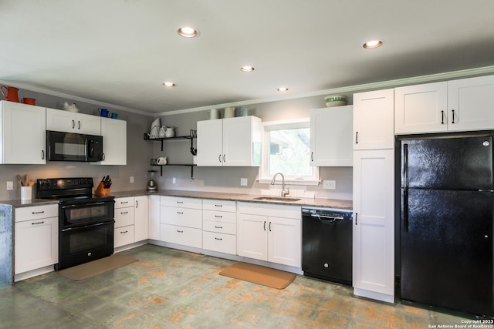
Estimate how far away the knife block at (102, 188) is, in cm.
439.5
